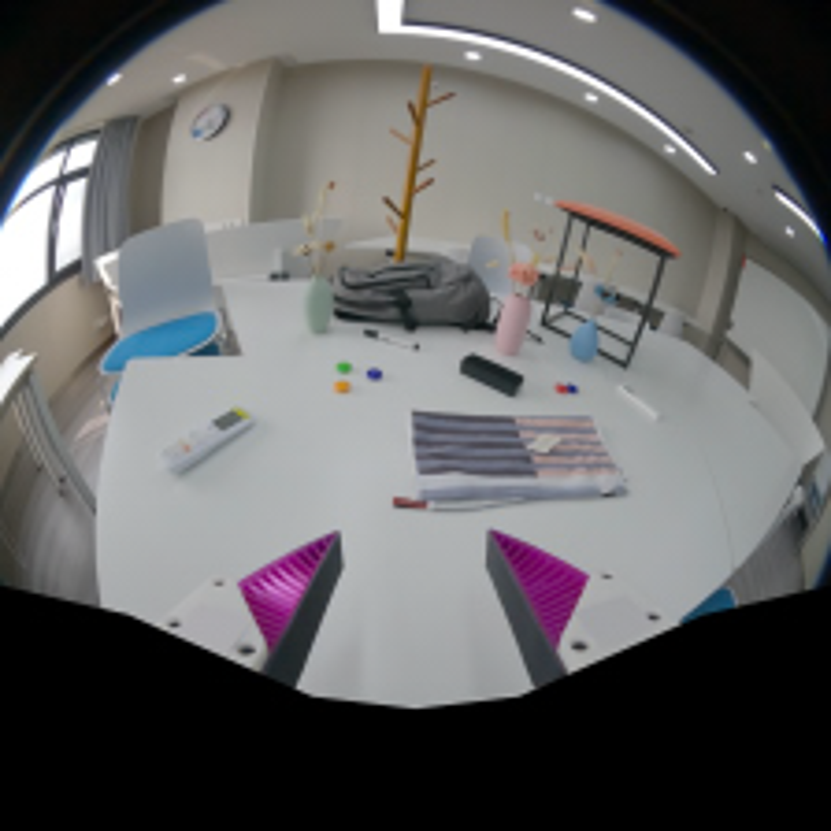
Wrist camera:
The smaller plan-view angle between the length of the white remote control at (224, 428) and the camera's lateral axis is 61 deg.
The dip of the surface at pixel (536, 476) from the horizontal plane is 2 deg.
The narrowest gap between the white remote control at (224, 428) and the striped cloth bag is 10.0 in.
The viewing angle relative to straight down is 53 deg.
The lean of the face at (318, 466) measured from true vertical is 90 deg.
